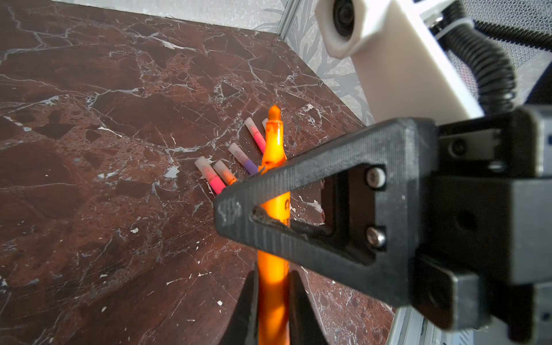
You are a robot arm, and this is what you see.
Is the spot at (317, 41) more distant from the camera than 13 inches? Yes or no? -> Yes
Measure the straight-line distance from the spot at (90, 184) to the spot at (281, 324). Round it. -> About 10 inches
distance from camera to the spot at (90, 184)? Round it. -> About 8 inches
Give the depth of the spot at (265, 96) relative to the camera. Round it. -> About 18 inches
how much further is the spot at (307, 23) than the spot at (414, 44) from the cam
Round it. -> About 24 inches
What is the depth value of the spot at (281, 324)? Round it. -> About 3 inches
